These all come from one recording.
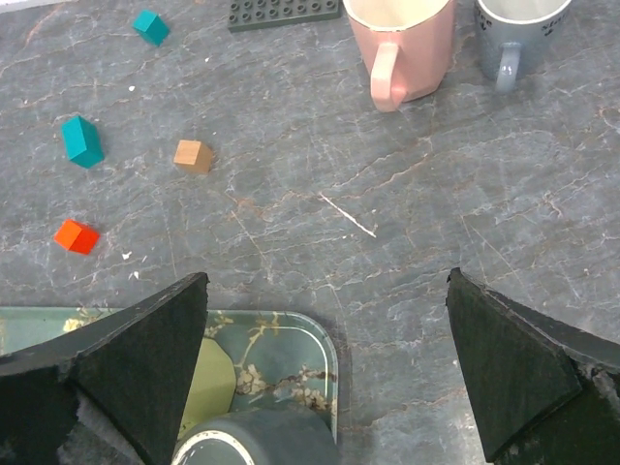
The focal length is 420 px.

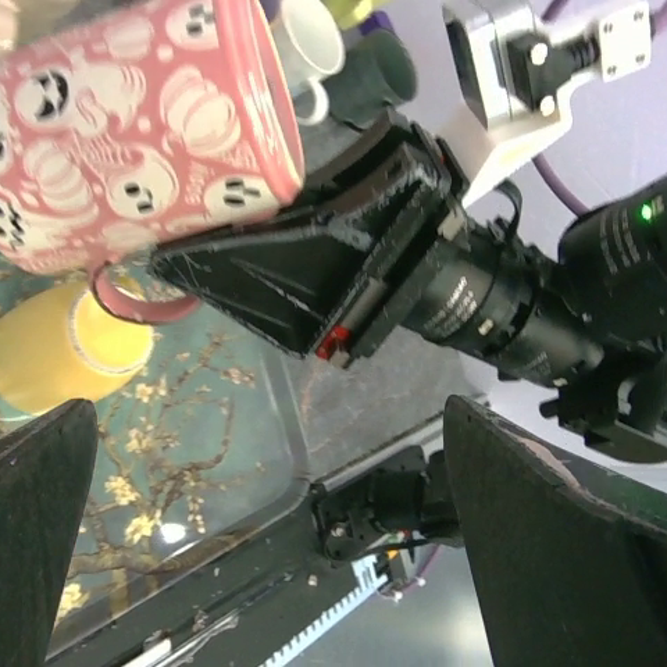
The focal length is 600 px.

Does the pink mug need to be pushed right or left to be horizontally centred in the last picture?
Right.
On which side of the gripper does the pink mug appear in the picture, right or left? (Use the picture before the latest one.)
Right.
